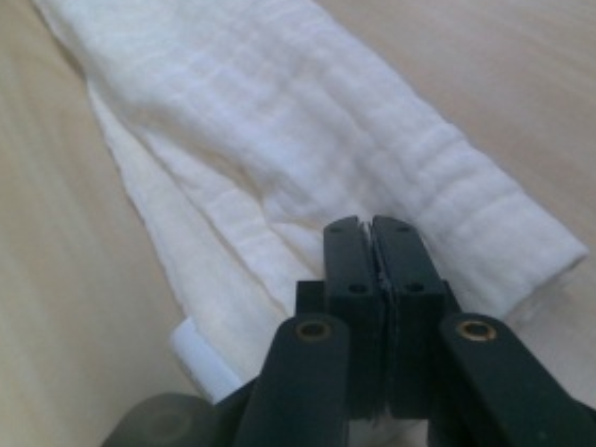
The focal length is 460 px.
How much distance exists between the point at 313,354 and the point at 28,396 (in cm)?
8.8

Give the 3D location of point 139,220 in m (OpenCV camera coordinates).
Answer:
(-0.042, -0.001, 0.126)

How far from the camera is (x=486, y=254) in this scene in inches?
3.58

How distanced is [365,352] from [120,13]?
159mm

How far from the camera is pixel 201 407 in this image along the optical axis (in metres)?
0.058

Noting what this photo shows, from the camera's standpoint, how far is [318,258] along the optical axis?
9.8cm

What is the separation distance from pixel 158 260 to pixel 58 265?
32 millimetres

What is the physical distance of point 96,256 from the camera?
0.427ft

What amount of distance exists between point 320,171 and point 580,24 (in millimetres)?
112

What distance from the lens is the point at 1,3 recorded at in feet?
0.631

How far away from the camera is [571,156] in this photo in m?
0.126

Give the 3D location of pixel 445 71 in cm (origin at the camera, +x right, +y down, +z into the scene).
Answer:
(4.8, -4.9, 14.6)

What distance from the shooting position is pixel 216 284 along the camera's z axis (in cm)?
10.0

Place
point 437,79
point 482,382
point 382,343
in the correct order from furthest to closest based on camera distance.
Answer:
point 437,79 → point 382,343 → point 482,382

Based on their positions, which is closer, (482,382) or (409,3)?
(482,382)

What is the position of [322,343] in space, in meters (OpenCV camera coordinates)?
(0.004, 0.017, 0.065)

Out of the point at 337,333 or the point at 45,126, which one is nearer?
the point at 337,333

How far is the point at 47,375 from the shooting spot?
11.6 cm

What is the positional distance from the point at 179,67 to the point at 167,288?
7.1cm

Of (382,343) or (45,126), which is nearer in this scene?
(382,343)

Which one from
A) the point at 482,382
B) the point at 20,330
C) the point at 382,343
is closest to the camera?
the point at 482,382

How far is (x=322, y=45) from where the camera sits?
0.131 m

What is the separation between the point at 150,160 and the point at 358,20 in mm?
88
